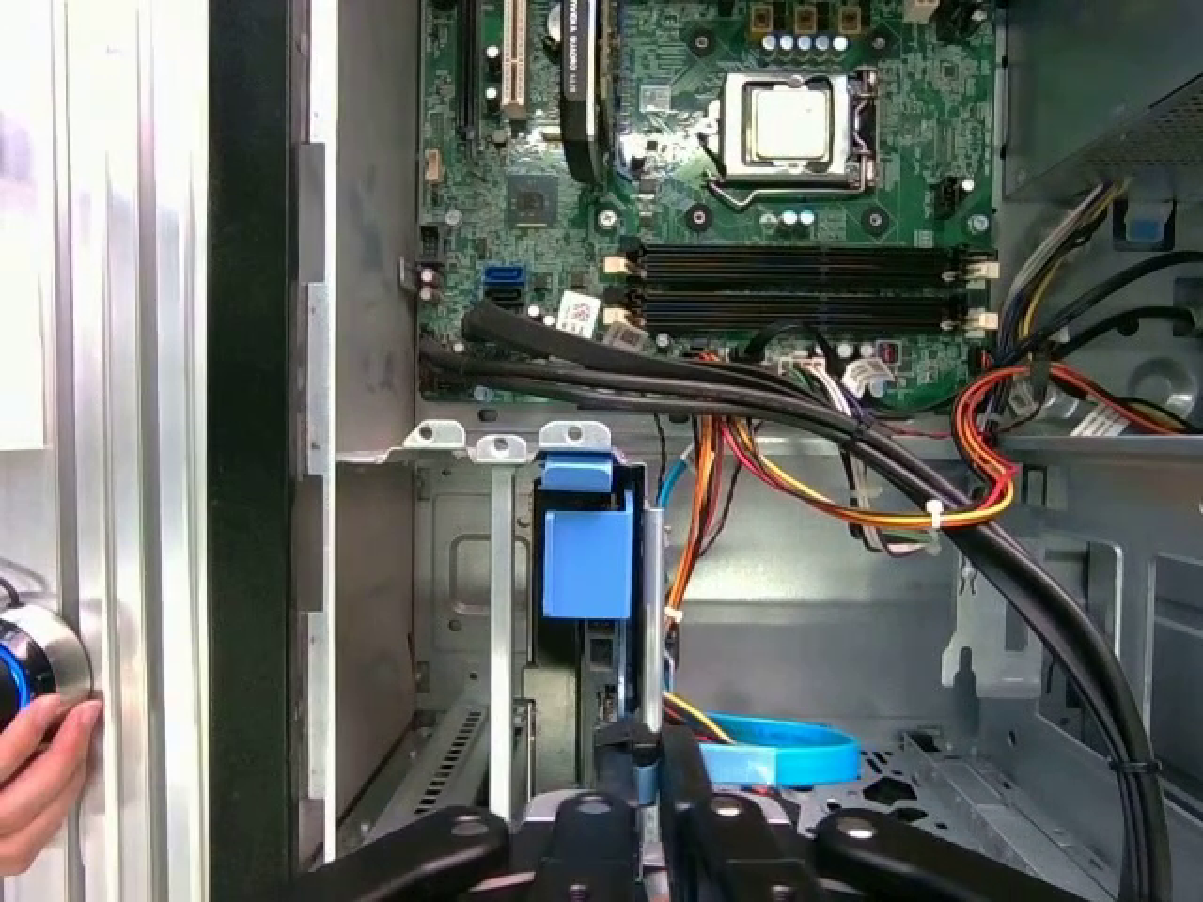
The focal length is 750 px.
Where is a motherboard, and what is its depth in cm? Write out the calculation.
Position in the image: (670, 177)
Endpoints: (421, 203), (991, 203)
Size in pixels = 991 - 421 = 570 px
Physical size: about 24.4 cm
Depth = focal length * physical size / size in pixels = 750 * 24.4 / 570 = 32.1 cm
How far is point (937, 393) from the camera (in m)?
0.32
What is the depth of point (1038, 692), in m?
0.28
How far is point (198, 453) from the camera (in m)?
0.34
